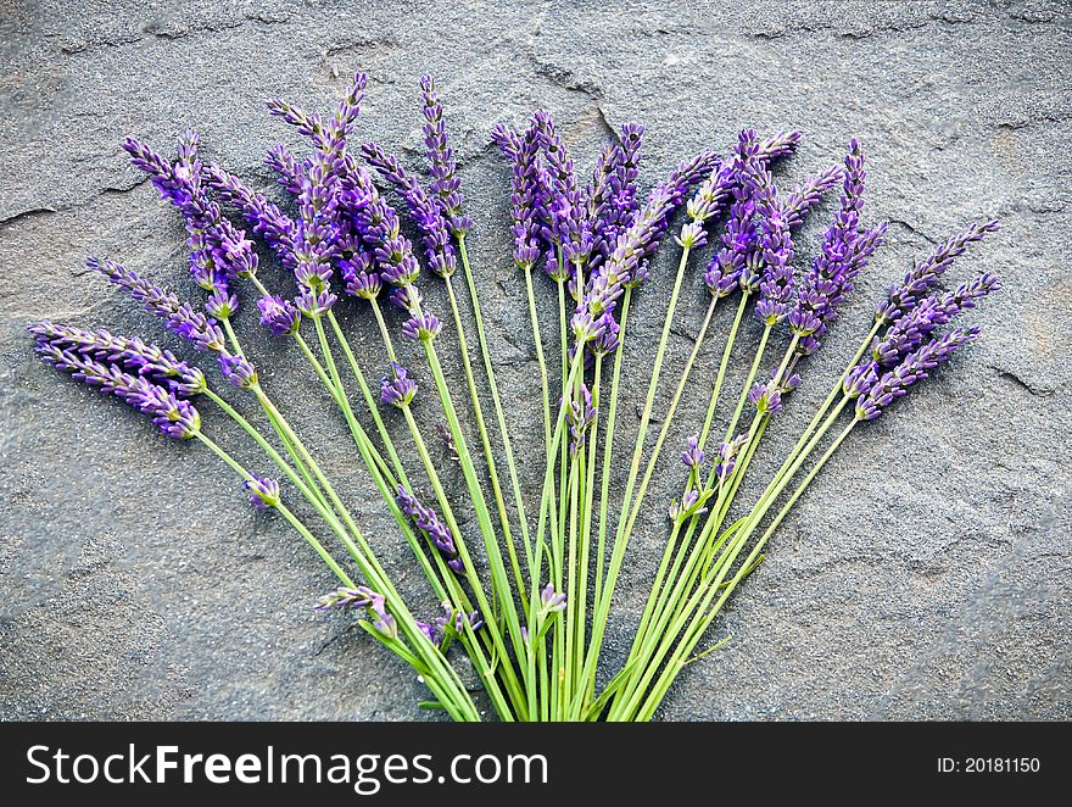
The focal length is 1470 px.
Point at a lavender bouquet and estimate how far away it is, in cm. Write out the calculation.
Location: (592, 293)
Opposite edges: (37, 344), (965, 344)
Size in the image = 965 - 37 = 928 px
Actual size ≈ 27.8 cm
Depth = focal length · actual size / size in the image = 1470 · 27.8 / 928 = 44.0 cm
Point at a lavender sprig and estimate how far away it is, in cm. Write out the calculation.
Location: (124, 355)
Opposite edges: (32, 324), (205, 383)
Size in the image = √((205 - 32)² + (383 - 324)²) = 183 px
Actual size ≈ 5.4 cm
Depth = focal length · actual size / size in the image = 1470 · 5.4 / 183 = 43.4 cm
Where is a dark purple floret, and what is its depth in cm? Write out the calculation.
Location: (836, 260)
Opposite edges: (802, 355), (858, 143)
Size in the image = √((858 - 802)² + (355 - 143)²) = 219 px
Actual size ≈ 6.7 cm
Depth = focal length · actual size / size in the image = 1470 · 6.7 / 219 = 45.0 cm
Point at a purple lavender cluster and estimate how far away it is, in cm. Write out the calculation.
Location: (919, 328)
Opposite edges: (858, 418), (992, 221)
Size in the image = √((992 - 858)² + (418 - 221)²) = 238 px
Actual size ≈ 7.2 cm
Depth = focal length · actual size / size in the image = 1470 · 7.2 / 238 = 44.5 cm
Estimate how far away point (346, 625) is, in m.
0.43
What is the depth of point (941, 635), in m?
0.43
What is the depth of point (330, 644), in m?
0.43
